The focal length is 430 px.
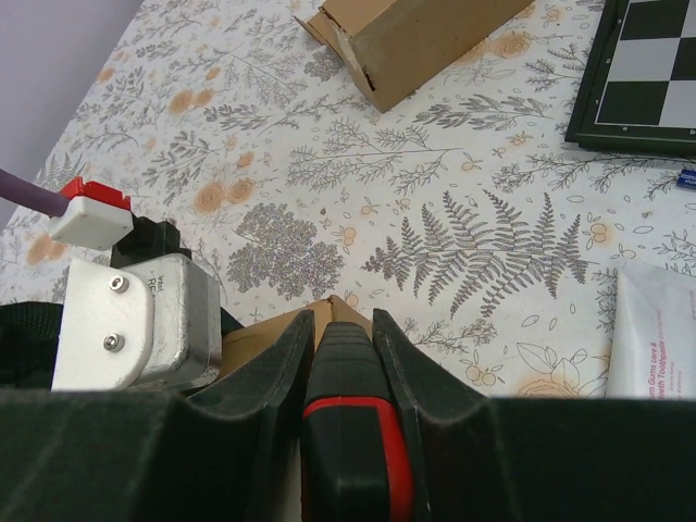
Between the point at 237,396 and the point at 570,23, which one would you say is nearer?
the point at 237,396

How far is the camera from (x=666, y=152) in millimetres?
272

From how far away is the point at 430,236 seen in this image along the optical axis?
1.070ft

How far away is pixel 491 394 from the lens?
26.7 cm

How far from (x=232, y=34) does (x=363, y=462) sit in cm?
61.5

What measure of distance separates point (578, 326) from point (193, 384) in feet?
0.742

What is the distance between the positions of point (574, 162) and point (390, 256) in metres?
0.147

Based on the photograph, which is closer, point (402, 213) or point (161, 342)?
point (161, 342)

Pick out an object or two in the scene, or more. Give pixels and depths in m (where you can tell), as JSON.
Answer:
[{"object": "red band", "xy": [398, 462]}, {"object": "white toothpaste carton", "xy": [653, 326], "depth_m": 0.228}]

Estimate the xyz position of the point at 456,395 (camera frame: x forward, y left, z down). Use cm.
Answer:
(7.6, -1.9, 2.3)

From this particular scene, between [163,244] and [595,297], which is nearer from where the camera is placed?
[163,244]

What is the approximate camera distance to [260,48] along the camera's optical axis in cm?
51.8

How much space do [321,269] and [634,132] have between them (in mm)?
240

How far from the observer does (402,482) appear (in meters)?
0.065

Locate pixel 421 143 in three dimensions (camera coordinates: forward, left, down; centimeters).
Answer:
(36.3, -6.2, -10.4)

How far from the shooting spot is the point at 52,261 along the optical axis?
1.729 feet

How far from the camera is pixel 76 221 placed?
0.428 ft

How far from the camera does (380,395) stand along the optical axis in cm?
8.2
